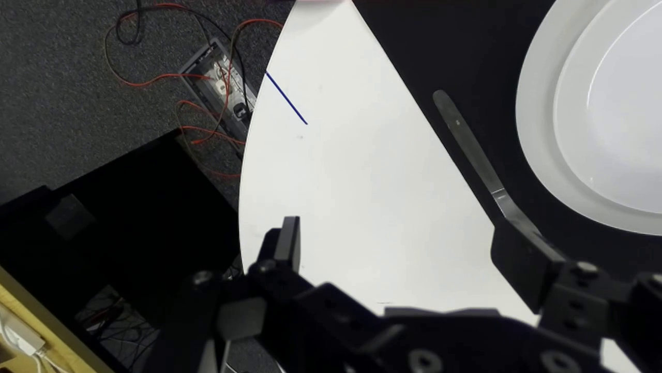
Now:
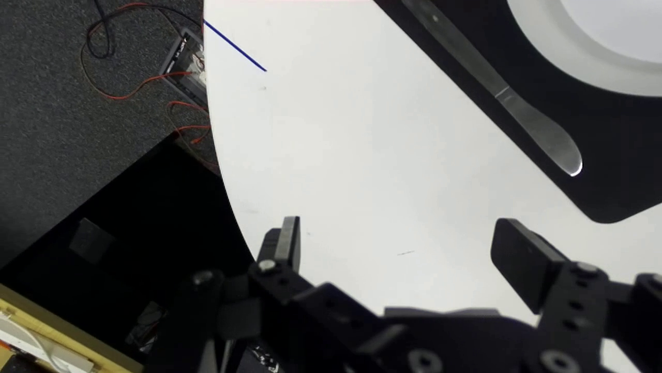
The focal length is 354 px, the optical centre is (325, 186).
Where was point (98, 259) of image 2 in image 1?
[71, 236]
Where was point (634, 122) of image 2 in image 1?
[595, 240]
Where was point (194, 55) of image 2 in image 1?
[216, 63]
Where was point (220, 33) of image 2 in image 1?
[276, 85]
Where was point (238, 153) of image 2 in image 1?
[260, 183]
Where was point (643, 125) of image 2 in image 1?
[601, 245]
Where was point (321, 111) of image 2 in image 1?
[345, 168]
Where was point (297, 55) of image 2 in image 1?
[337, 120]
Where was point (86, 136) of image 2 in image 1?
[88, 111]
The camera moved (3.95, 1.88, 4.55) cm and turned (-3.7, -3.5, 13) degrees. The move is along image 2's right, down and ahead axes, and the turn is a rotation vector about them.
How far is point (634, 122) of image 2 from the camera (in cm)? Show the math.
Same point in image 1: (595, 240)
Lens distortion: small
Without the rotation = (595, 240) rotated by (3.7, 3.5, -13) degrees = (633, 152)
Parallax in y = 152 - 122 = 30 px
Pixels from centre = 152 - 186 = -34 px
Depth = (focal length × move down - pixels from centre × move ahead) / parallax = (354 × 1.88 - (-34) × 4.55) / 30 = (665.52 - (-154.7)) / 30 = 820.22 / 30 = 27.3 cm
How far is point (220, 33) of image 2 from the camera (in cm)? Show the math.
Same point in image 1: (276, 85)
Lens distortion: small
Without the rotation = (276, 85) rotated by (3.7, 3.5, -13) degrees = (273, 72)
Parallax in x = 273 - 220 = 53 px
Pixels from centre = 273 - 325 = -52 px
Depth = (focal length × move right - pixels from centre × move ahead) / parallax = (354 × 3.95 - (-52) × 4.55) / 53 = (1398.3 - (-236.6)) / 53 = 1634.9 / 53 = 30.8 cm
